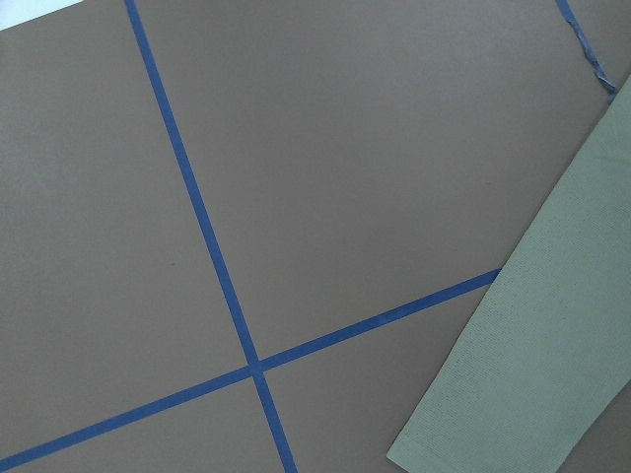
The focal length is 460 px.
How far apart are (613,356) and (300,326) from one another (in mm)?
274

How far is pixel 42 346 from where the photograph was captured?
1.337ft

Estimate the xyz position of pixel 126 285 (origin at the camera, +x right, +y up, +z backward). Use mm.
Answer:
(-171, -42, -415)

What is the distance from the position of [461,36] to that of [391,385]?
0.34 m

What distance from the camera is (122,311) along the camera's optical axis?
1.348 ft

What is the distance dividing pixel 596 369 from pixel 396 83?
0.31 meters

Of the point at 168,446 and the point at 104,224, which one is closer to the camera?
the point at 168,446

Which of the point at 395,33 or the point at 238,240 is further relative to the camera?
the point at 395,33

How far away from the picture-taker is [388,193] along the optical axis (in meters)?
0.42

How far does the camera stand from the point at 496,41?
0.45 meters

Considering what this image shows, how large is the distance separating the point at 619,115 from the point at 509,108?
10.3 cm

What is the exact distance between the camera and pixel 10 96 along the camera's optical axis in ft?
1.46

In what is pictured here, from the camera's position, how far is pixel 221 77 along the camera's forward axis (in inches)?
17.53

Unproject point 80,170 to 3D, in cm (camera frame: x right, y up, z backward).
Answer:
(-22.2, 6.4, -43.2)

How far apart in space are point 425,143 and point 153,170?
257 mm

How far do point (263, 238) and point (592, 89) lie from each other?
13.53 inches

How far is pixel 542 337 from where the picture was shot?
15.78 inches

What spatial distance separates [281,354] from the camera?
0.40 m

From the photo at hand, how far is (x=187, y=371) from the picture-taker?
15.82 inches

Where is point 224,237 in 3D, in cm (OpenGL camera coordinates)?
(-8.4, 0.1, -42.0)

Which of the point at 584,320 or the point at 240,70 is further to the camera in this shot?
the point at 240,70
